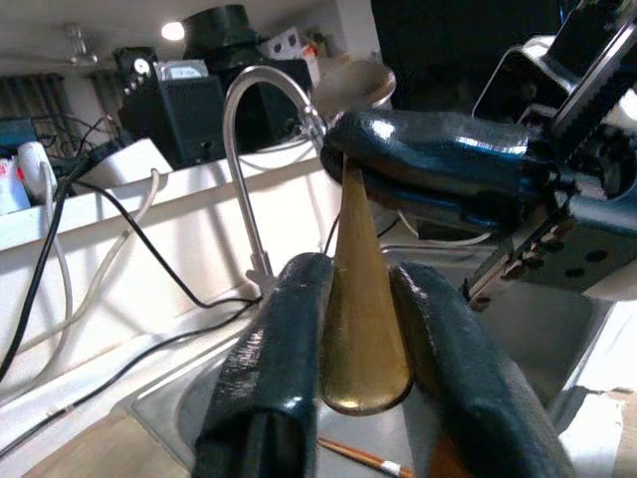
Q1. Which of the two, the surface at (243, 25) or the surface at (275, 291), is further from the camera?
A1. surface at (243, 25)

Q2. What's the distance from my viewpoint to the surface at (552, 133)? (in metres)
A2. 0.116

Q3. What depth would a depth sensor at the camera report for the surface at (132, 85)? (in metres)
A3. 0.669

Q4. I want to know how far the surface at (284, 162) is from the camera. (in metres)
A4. 0.653

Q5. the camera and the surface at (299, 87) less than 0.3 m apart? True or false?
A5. False.

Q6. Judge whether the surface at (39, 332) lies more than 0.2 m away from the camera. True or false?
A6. True.

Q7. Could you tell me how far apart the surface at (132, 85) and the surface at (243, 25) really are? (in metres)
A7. 0.230

